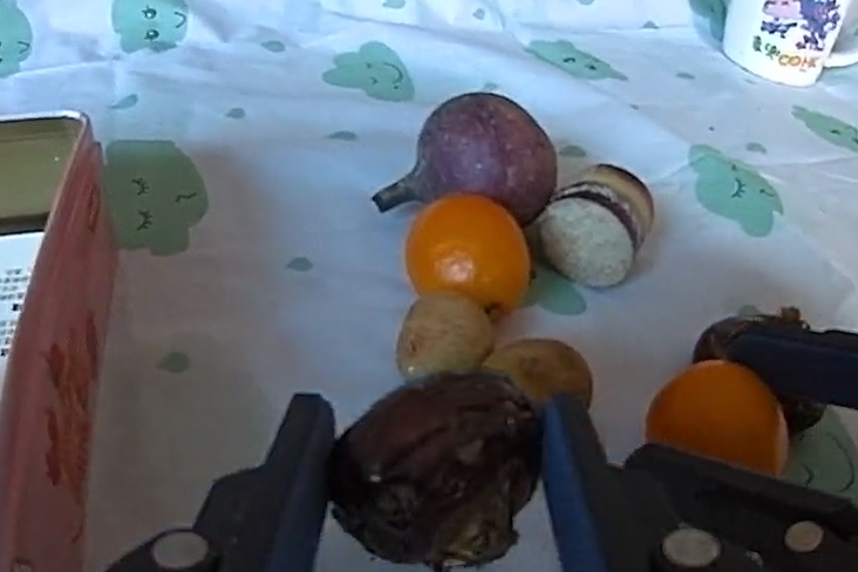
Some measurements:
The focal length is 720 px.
If the hand sits mid-frame, which side of it, right or left, has less room to spare because of the open pink rectangular tin at [68, 356]?
left
Someone facing the camera is told to glance toward the open pink rectangular tin at [68, 356]. With 12 o'clock straight ahead, should they glance nearer 3 o'clock or 9 o'clock?
3 o'clock
